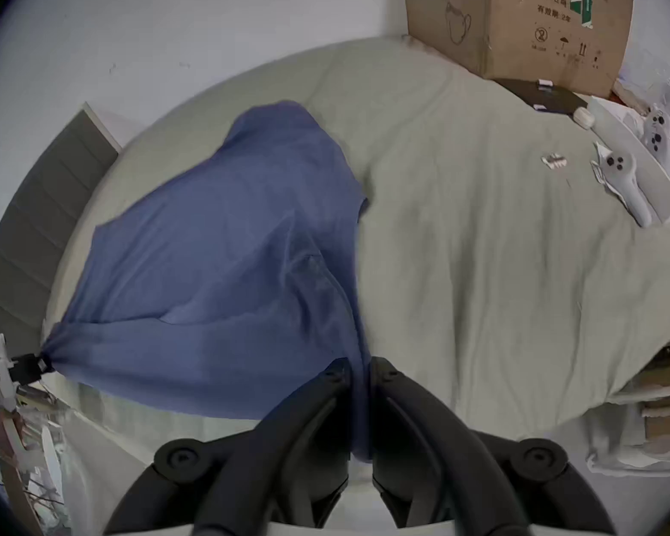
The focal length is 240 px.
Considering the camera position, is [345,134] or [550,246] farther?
[345,134]

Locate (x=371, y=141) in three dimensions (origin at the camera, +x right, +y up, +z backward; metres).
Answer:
(0.046, 0.171, -0.298)

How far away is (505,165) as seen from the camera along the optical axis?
0.23 metres

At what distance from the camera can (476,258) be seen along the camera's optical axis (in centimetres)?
19.2

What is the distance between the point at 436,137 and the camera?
27.7 centimetres

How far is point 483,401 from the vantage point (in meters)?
0.14

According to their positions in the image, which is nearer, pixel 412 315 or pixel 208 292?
pixel 412 315

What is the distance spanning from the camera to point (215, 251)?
0.767 ft

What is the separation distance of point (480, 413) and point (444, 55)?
79.2 centimetres

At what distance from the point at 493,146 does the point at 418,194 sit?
149 mm

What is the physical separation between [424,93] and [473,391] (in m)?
0.46

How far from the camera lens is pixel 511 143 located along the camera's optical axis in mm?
248

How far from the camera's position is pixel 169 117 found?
72.8 cm

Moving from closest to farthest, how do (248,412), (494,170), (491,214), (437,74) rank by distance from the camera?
(248,412), (491,214), (494,170), (437,74)

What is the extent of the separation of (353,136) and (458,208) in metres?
0.19

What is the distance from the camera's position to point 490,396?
0.463ft

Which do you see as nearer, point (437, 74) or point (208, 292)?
point (208, 292)

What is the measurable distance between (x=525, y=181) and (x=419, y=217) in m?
0.15

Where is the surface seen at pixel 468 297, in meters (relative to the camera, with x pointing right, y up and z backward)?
(0.109, -0.025, -0.179)

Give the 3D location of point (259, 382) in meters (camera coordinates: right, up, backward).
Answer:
(-0.063, -0.093, -0.182)

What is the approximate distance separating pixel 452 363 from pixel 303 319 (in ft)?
0.40

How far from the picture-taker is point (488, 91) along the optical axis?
325mm

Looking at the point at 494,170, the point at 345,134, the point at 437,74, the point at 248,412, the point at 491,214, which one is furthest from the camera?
the point at 437,74
